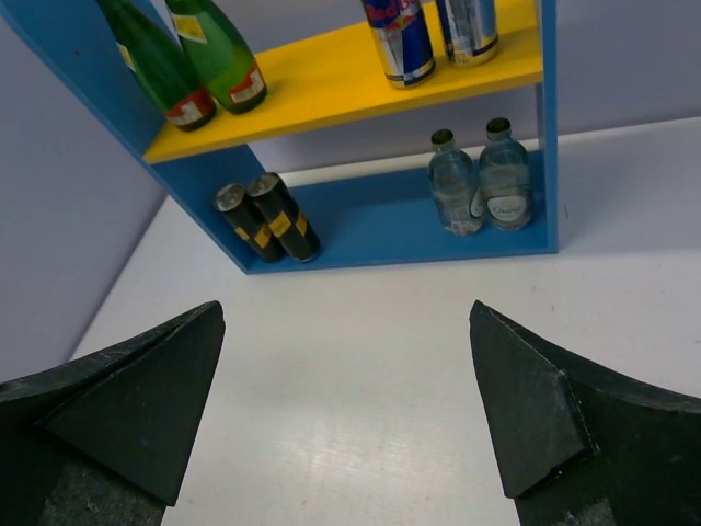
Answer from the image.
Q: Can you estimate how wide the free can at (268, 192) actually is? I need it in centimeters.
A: 5.0
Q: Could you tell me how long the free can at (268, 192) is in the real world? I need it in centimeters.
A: 15.6
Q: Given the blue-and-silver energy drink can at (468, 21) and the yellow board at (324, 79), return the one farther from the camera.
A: yellow board
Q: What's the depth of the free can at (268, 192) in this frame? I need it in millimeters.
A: 613
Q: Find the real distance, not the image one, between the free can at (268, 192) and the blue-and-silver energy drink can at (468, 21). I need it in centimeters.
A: 34.3
